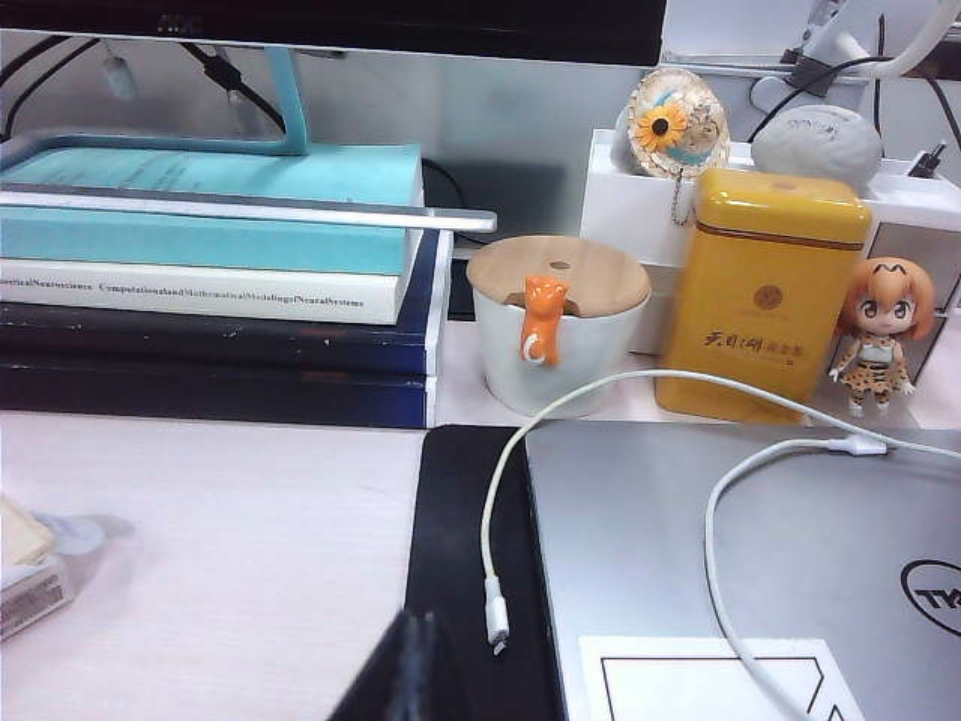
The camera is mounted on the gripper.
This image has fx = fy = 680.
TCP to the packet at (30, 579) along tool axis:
105 millimetres
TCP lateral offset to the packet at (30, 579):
160 millimetres to the left
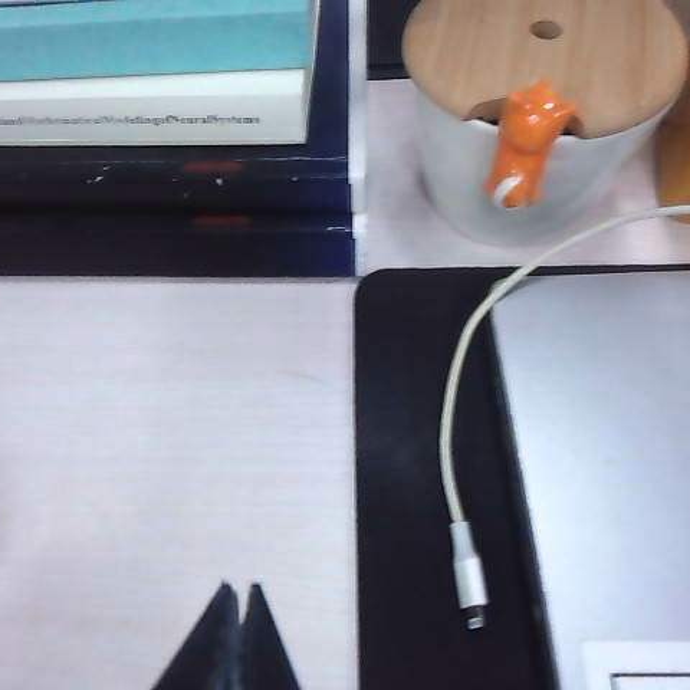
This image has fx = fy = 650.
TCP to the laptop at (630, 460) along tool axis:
105 millimetres
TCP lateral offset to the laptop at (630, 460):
114 millimetres to the right
